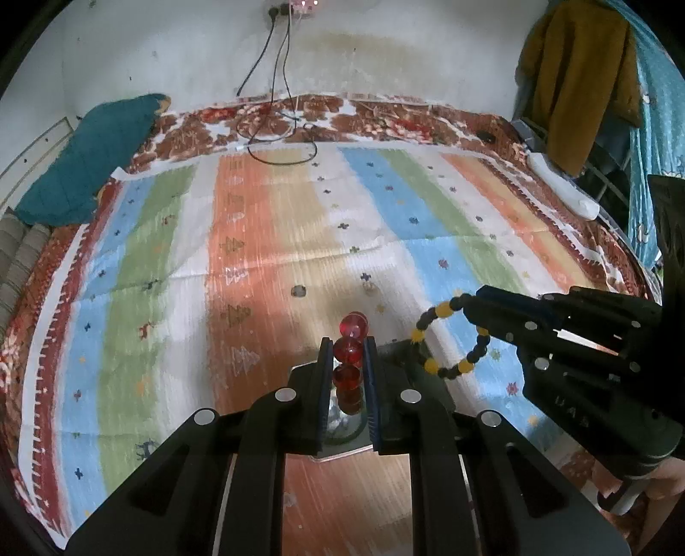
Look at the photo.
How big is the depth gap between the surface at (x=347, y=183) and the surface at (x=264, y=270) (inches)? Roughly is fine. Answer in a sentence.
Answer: The depth of the surface at (x=347, y=183) minus the depth of the surface at (x=264, y=270) comes out to 7 in.
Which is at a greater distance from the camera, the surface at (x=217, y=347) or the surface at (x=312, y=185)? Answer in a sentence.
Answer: Of the surface at (x=217, y=347) and the surface at (x=312, y=185), the camera is farther from the surface at (x=312, y=185).
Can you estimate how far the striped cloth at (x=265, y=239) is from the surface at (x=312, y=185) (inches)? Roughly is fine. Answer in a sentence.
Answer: The direct distance between the surface at (x=312, y=185) and the striped cloth at (x=265, y=239) works out to 7 in.
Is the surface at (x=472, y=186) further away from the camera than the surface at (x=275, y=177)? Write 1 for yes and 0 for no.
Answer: 1
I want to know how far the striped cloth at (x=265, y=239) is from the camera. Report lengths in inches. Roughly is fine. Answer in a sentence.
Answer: In this image, the depth of the striped cloth at (x=265, y=239) is roughly 16 in.
